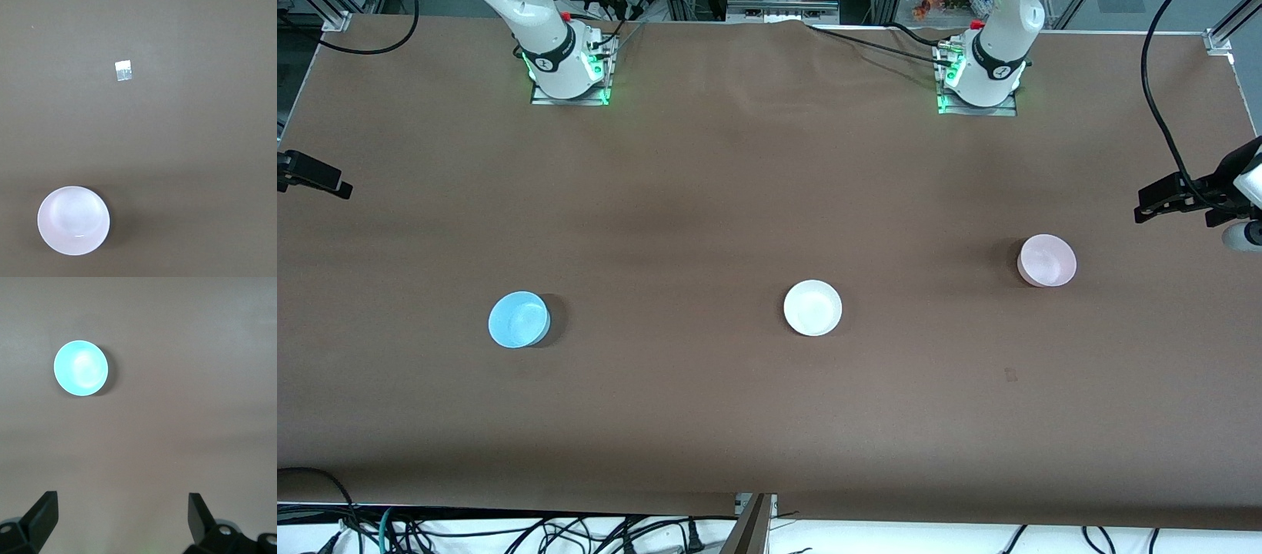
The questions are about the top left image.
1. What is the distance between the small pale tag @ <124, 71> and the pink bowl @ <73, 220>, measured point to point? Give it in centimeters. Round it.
27 cm
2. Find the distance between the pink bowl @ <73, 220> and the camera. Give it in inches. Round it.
24 in
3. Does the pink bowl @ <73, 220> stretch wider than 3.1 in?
yes
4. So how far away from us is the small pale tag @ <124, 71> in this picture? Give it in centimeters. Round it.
55 cm
